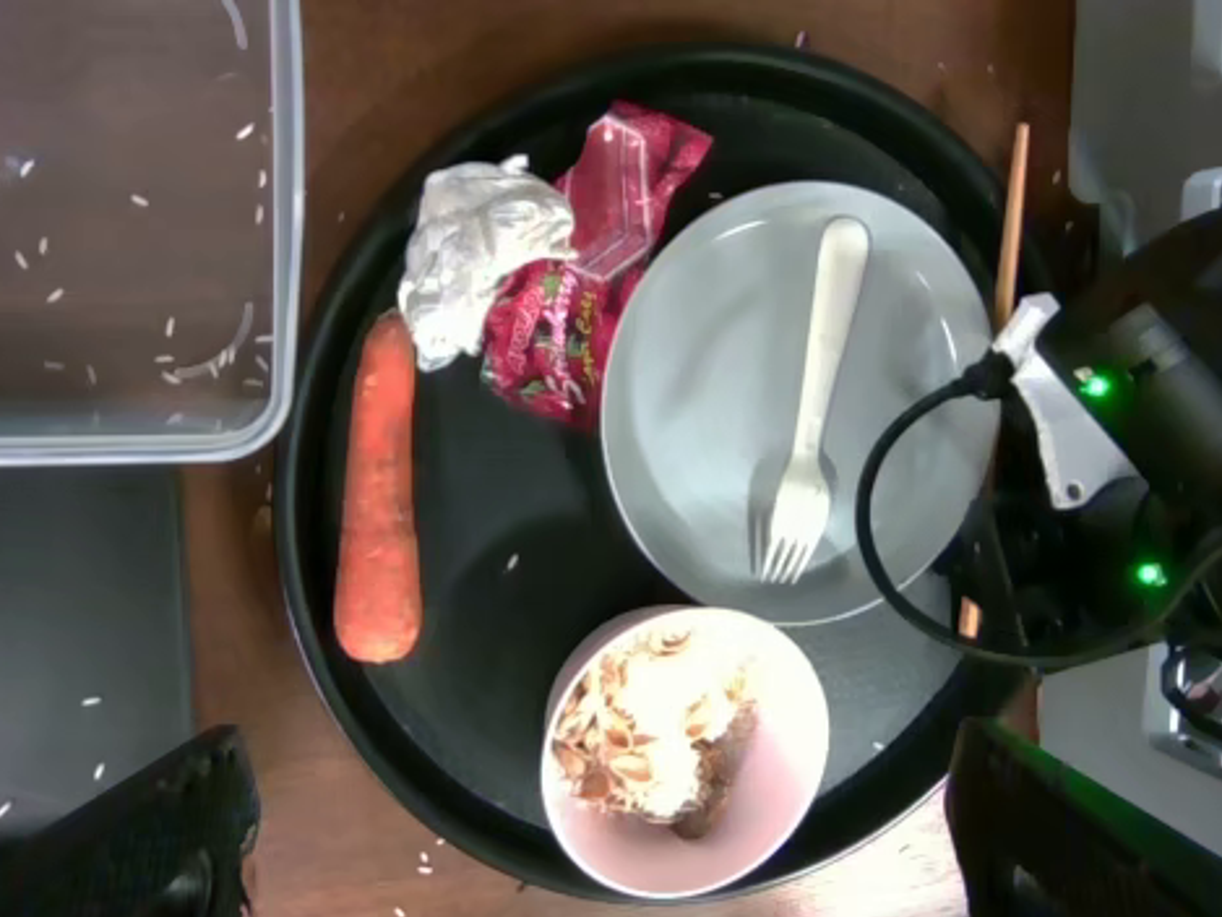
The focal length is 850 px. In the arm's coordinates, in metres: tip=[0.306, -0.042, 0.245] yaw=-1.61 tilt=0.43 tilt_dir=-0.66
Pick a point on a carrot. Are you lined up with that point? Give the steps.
Carrot: at (379, 577)
Where the gripper would land: (441, 484)
Error right in the image ≈ -0.025 m
Error up in the image ≈ -0.031 m
Image right, in the arm's axes = (cos(yaw), sin(yaw)) = (cos(-1.61), sin(-1.61)) = (-0.039, -0.999)
Image up, in the arm's axes = (-sin(yaw), cos(yaw)) = (0.999, -0.039)
Move = error right × image right + error up × image up = -0.025 × (-0.039, -0.999) + (-0.031) × (0.999, -0.039) = (-0.030, 0.026) m
New position = tip + move = (0.306, -0.042) + (-0.030, 0.026) = (0.276, -0.016) m
Length of the move = √((-0.030)² + 0.026²) = 0.040 m
Lined up (within 0.02 m)? 0.040 ≥ 0.02, so no
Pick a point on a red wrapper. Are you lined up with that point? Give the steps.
Red wrapper: at (551, 324)
Where the gripper would land: (441, 484)
Error right in the image ≈ 0.043 m
Error up in the image ≈ 0.064 m
Image right, in the arm's axes = (cos(yaw), sin(yaw)) = (cos(-1.61), sin(-1.61)) = (-0.039, -0.999)
Image up, in the arm's axes = (-sin(yaw), cos(yaw)) = (0.999, -0.039)
Move = error right × image right + error up × image up = 0.043 × (-0.039, -0.999) + 0.064 × (0.999, -0.039) = (0.062, -0.045) m
New position = tip + move = (0.306, -0.042) + (0.062, -0.045) = (0.368, -0.087) m
Length of the move = √(0.062² + (-0.045)²) = 0.077 m
Lined up (within 0.02 m)? 0.077 ≥ 0.02, so no
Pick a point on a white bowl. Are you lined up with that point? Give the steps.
White bowl: at (655, 863)
Where the gripper would land: (441, 484)
Error right in the image ≈ 0.081 m
Error up in the image ≈ -0.154 m
Image right, in the arm's axes = (cos(yaw), sin(yaw)) = (cos(-1.61), sin(-1.61)) = (-0.039, -0.999)
Image up, in the arm's axes = (-sin(yaw), cos(yaw)) = (0.999, -0.039)
Move = error right × image right + error up × image up = 0.081 × (-0.039, -0.999) + (-0.154) × (0.999, -0.039) = (-0.157, -0.075) m
New position = tip + move = (0.306, -0.042) + (-0.157, -0.075) = (0.149, -0.117) m
Length of the move = √((-0.157)² + (-0.075)²) = 0.174 m
Lined up (within 0.02 m)? 0.174 ≥ 0.02, so no
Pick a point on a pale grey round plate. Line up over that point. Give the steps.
Pale grey round plate: at (702, 379)
Where the gripper would land: (441, 484)
Error right in the image ≈ 0.109 m
Error up in the image ≈ 0.043 m
Image right, in the arm's axes = (cos(yaw), sin(yaw)) = (cos(-1.61), sin(-1.61)) = (-0.039, -0.999)
Image up, in the arm's axes = (-sin(yaw), cos(yaw)) = (0.999, -0.039)
Move = error right × image right + error up × image up = 0.109 × (-0.039, -0.999) + 0.043 × (0.999, -0.039) = (0.039, -0.111) m
New position = tip + move = (0.306, -0.042) + (0.039, -0.111) = (0.345, -0.153) m
Length of the move = √(0.039² + (-0.111)²) = 0.118 m
Lined up already (within 0.02 m)? 0.118 ≥ 0.02, so no
